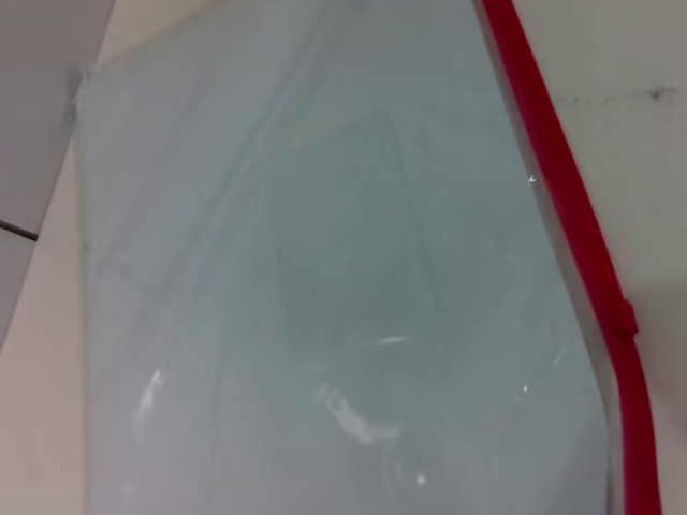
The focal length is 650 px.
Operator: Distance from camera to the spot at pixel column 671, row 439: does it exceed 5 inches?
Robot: Yep
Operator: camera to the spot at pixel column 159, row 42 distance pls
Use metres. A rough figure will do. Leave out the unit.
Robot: 0.35
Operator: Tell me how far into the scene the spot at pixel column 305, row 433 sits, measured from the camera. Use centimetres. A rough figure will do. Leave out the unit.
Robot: 24
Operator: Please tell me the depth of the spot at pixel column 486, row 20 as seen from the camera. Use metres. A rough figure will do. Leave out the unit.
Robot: 0.26
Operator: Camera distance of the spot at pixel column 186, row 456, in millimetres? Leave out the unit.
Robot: 266
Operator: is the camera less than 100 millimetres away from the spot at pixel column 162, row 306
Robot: Nope
